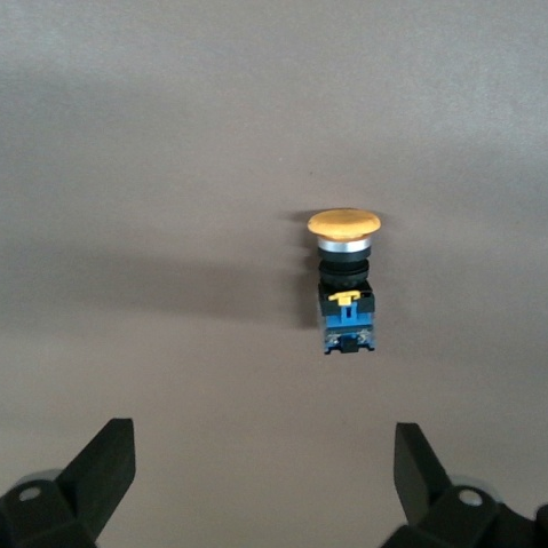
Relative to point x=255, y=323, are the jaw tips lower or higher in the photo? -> Lower.
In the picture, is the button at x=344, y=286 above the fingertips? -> Yes.
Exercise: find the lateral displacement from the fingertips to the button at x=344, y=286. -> 3.8 cm right.
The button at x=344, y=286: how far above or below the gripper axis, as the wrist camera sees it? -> 5.1 cm up.
